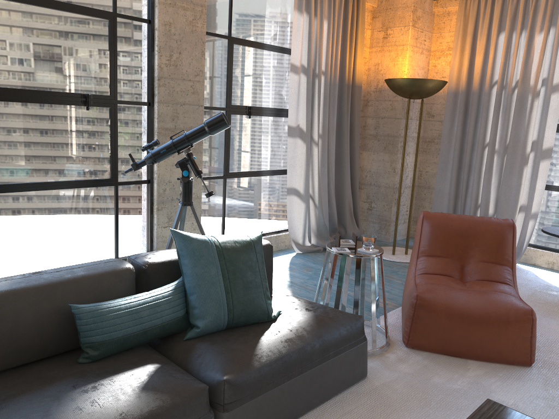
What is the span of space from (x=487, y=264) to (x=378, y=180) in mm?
2529

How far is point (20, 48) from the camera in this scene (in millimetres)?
3139

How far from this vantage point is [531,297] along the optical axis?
4094mm

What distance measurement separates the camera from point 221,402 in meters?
1.93

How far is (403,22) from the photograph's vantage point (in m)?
5.35

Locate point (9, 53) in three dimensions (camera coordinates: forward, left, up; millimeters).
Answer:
(3098, 1731, 997)

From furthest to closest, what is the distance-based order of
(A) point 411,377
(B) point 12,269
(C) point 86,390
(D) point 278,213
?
1. (D) point 278,213
2. (B) point 12,269
3. (A) point 411,377
4. (C) point 86,390

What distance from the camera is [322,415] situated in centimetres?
230

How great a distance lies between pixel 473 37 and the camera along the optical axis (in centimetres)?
518

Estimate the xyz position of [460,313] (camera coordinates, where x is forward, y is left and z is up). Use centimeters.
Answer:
(292, -109, -63)

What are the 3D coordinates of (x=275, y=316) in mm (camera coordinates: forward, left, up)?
(2409, 18, -534)

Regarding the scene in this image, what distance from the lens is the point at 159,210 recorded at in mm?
4011

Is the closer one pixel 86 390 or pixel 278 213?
pixel 86 390

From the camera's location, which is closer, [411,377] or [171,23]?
[411,377]

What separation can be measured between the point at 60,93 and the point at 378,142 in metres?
3.58

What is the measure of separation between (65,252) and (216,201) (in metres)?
1.43

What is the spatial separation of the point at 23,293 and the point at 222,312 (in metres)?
0.82

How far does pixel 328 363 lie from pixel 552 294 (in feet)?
9.21

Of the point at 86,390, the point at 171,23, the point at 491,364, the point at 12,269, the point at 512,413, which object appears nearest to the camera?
the point at 86,390

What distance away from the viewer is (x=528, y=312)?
2.85 metres

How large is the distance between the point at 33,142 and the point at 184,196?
1.08 meters

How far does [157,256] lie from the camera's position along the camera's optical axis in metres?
2.38

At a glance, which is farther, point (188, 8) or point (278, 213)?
point (278, 213)
